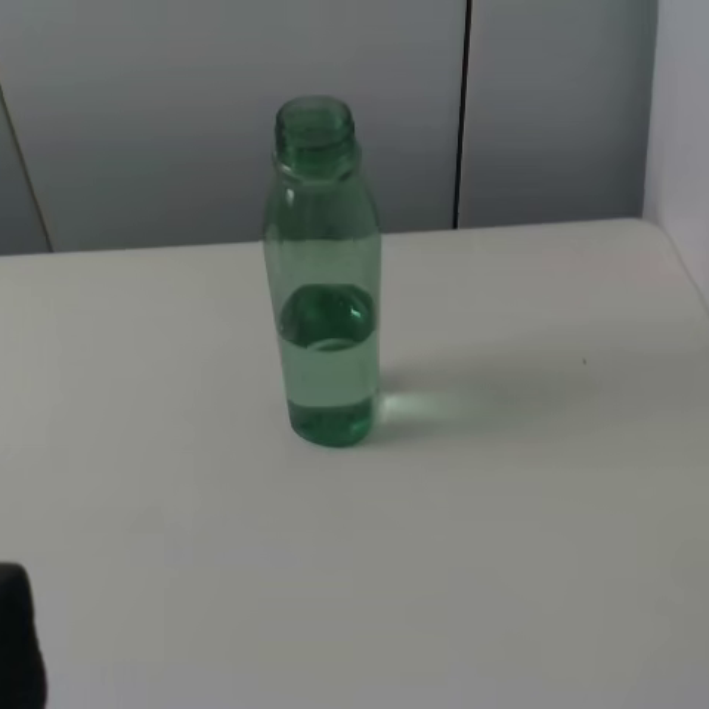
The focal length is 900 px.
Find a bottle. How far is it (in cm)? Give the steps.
Position in the image: (325, 282)
Edges: (268, 271), (380, 271)
Apparent size = 380 - 268 = 112 px
Real size ≈ 6.3 cm
Depth = focal length * real size / apparent size = 900 * 6.3 / 112 = 50.6 cm
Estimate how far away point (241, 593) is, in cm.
50.9
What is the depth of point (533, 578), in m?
0.514
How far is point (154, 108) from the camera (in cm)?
85.2
